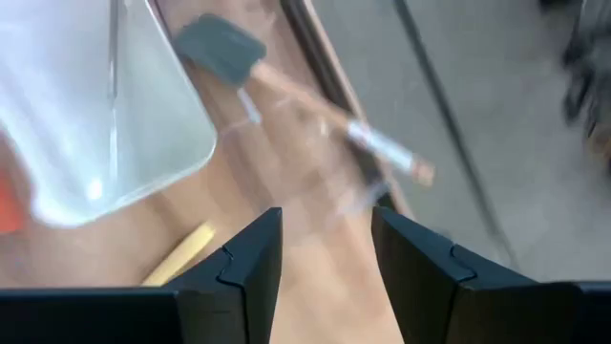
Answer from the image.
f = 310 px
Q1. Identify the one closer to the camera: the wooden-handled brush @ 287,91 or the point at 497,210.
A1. the wooden-handled brush @ 287,91

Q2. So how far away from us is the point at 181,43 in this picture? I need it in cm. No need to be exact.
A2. 33 centimetres

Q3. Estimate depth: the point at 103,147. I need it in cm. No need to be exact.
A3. 30 centimetres

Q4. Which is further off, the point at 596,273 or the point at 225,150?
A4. the point at 596,273

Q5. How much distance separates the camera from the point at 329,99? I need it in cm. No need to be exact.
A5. 40 centimetres

